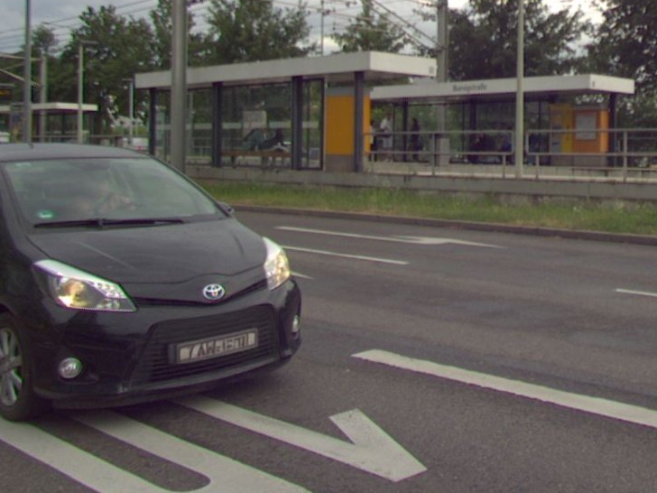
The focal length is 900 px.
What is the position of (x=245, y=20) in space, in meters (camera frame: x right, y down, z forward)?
(-5.72, -15.43, 63.81)

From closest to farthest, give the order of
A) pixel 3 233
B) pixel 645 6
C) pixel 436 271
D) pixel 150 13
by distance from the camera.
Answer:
pixel 3 233
pixel 436 271
pixel 645 6
pixel 150 13

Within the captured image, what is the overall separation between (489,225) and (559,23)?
3609 cm

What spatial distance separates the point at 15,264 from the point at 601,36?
40.0 metres

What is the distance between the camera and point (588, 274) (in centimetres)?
969

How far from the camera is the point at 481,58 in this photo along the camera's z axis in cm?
4723

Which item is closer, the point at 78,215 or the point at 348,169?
the point at 78,215

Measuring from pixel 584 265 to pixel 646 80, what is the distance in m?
32.3

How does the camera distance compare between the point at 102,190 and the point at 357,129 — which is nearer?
the point at 102,190

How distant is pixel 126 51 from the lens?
266ft

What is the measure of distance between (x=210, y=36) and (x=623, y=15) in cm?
4161

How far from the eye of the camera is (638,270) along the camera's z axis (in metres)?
10.1

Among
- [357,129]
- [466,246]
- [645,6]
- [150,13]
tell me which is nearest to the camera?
[466,246]

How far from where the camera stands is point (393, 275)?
33.7ft

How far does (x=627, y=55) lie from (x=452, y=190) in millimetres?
23530

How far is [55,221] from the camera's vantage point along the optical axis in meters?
7.03

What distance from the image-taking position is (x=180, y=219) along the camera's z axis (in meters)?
6.33

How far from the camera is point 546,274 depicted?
32.5 feet

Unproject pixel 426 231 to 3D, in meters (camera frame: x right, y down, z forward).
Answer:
(1.63, -0.23, 14.85)

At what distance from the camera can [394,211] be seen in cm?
1698

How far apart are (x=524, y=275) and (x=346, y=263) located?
247 centimetres

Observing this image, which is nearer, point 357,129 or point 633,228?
point 633,228

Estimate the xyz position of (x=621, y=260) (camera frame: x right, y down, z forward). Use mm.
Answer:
(3602, 198, 10798)
